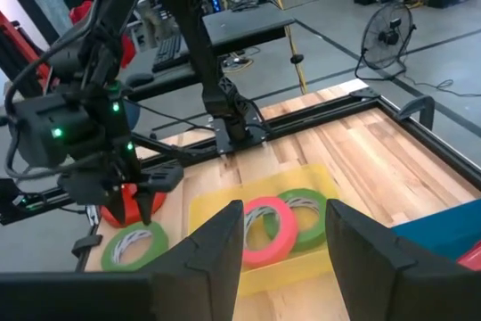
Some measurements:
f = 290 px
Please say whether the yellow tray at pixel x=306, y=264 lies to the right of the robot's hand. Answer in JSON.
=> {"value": true}
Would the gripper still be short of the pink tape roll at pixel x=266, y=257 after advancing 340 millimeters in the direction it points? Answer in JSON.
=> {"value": false}
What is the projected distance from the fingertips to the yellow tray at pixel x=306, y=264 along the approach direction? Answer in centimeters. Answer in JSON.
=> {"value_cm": 23.6}
